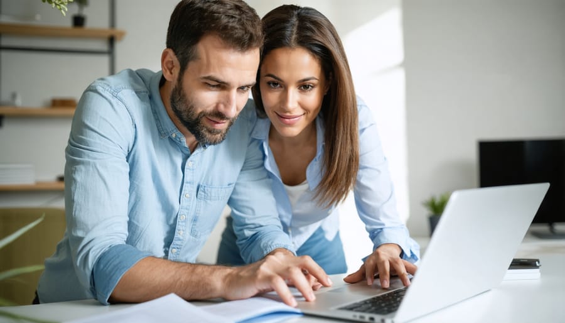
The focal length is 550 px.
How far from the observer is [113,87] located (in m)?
1.25

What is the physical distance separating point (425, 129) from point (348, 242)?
98 cm

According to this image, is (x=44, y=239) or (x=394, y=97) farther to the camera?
(x=394, y=97)

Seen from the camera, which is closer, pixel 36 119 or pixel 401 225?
pixel 401 225

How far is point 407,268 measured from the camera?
4.00 feet

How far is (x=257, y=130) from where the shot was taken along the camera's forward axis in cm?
156

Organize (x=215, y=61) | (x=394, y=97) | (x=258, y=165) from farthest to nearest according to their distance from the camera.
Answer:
(x=394, y=97)
(x=258, y=165)
(x=215, y=61)

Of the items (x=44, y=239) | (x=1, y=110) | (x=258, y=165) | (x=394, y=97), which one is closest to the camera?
(x=258, y=165)

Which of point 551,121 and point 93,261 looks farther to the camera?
point 551,121

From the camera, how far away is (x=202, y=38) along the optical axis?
1.26m

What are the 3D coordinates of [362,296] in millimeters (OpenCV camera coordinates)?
(148, 248, 1022)

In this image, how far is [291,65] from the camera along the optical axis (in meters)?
1.45

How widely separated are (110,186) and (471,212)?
27.0 inches

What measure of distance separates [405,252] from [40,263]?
1.16 metres

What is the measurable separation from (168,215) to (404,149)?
2.77 m

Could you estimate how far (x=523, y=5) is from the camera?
157 inches

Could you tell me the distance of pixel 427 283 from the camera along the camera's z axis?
0.83 meters

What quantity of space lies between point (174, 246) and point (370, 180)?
0.59 m

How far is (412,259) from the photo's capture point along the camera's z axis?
59.2 inches

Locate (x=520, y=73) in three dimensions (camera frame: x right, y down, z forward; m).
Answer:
(1.71, -0.63, 4.00)

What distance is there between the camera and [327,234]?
78.6 inches

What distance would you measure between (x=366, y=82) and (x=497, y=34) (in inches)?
41.2

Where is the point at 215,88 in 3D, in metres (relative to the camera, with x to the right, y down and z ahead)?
(-0.16, -0.17, 1.29)
